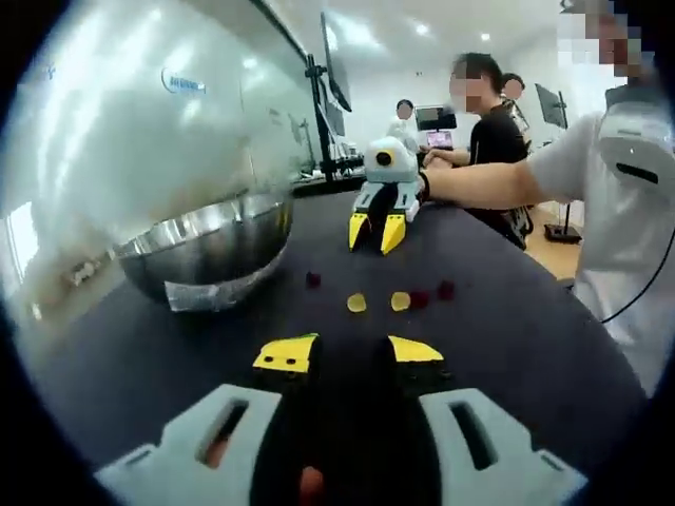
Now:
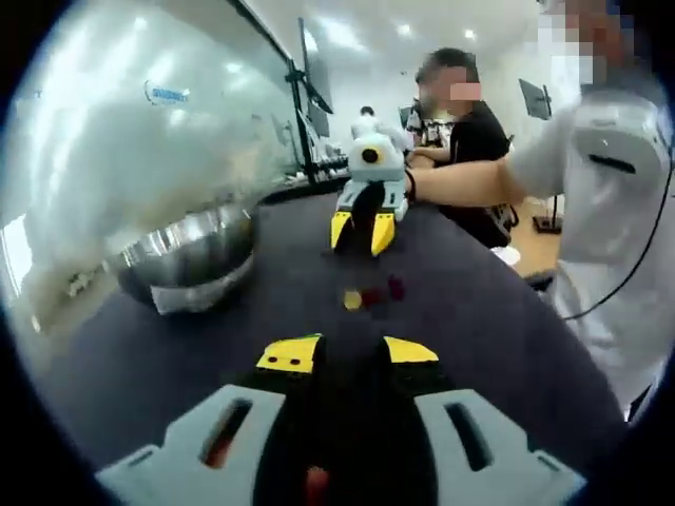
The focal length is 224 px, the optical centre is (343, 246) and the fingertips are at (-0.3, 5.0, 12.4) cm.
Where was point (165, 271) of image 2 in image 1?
[182, 262]
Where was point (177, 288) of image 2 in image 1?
[195, 284]
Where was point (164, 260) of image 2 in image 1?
[178, 250]
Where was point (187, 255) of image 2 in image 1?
[206, 245]
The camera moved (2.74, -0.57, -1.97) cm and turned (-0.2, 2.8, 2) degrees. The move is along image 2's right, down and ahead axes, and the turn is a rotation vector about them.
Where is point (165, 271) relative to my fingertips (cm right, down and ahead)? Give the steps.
Same point in image 1: (182, 262)
Lens distortion: too large to triangulate
Estimated depth ≈ 13.4 cm
Right of the camera ≈ -14.2 cm
Down from the camera ≈ 2.0 cm
Offset = (right, down, depth) - fingertips = (-14.2, 2.0, 13.4) - (-0.3, 5.0, 12.4) = (-13.9, -3.0, 1.0) cm
If I closed now, would that point be between the fingertips? no
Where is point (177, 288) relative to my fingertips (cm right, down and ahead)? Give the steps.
Same point in image 1: (195, 284)
Lens distortion: too large to triangulate
Estimated depth ≈ 14.5 cm
Right of the camera ≈ -13.8 cm
Down from the camera ≈ 3.5 cm
Offset = (right, down, depth) - fingertips = (-13.8, 3.5, 14.5) - (-0.3, 5.0, 12.4) = (-13.5, -1.5, 2.1) cm
If I closed now, would that point be between the fingertips? no
